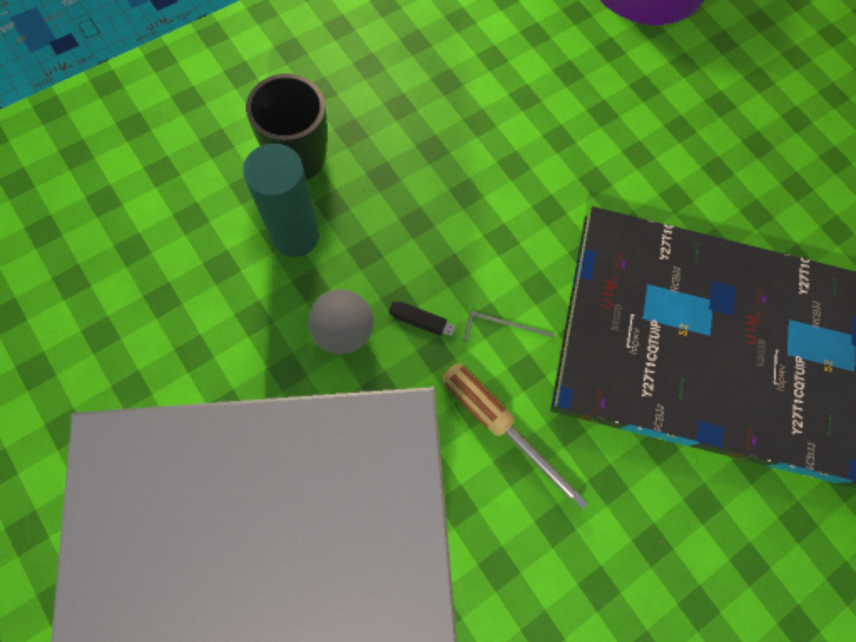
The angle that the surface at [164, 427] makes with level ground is 0°.
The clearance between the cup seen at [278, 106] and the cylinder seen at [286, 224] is 2.1 cm.
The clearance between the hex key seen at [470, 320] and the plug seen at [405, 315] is 0.8 cm.
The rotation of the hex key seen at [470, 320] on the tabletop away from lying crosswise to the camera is 15°.
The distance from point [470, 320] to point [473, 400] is 6.2 cm.
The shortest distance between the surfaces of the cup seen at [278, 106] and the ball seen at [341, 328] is 9.6 cm.
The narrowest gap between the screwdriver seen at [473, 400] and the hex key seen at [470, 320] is 2.0 cm.
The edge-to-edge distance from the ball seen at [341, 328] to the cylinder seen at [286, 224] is 4.3 cm.
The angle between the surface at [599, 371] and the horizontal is 0°.
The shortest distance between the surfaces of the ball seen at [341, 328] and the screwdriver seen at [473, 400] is 5.5 cm.
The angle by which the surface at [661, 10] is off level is 83°.
